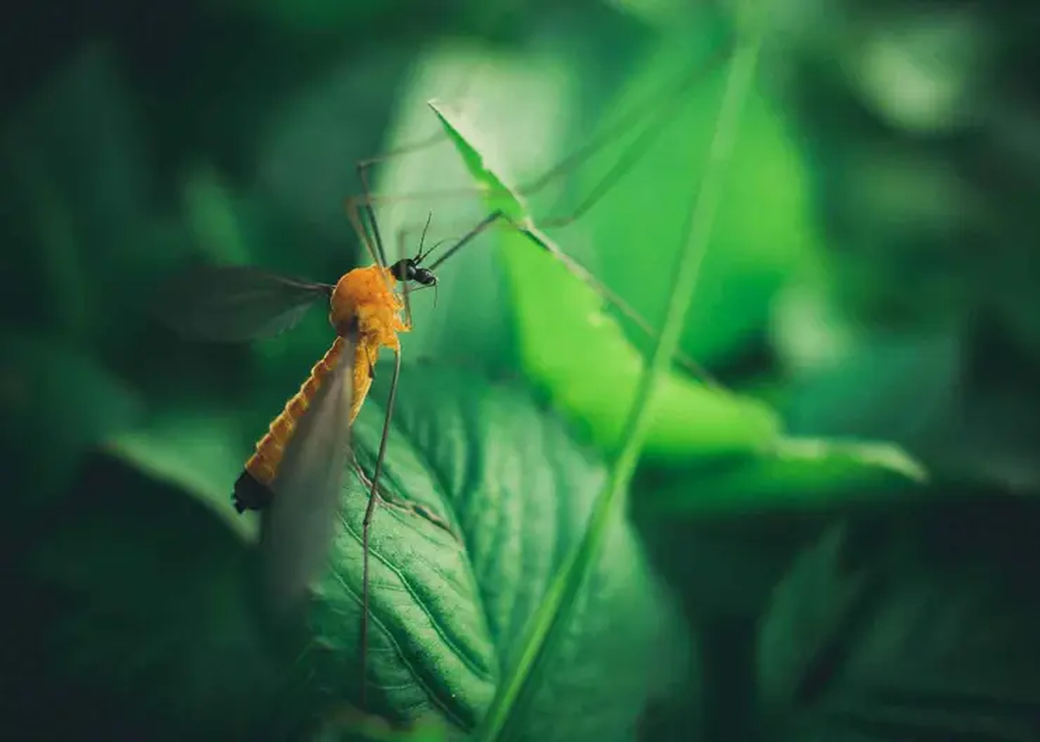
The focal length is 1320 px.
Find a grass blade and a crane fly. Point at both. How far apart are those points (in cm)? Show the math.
Grass blade: pixel (640, 406), depth ≈ 8.4 cm
Crane fly: pixel (353, 352), depth ≈ 7.8 cm
Difference across the image ≈ 1.8 cm
Depth difference = 8.4 − 7.8 = 0.6 cm
Total distance = √(difference across the image² + depth difference²) = √(1.8² + 0.6²) = 1.9 cm
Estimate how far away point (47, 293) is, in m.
0.120
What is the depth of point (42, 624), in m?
0.101
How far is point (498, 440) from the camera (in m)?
0.083
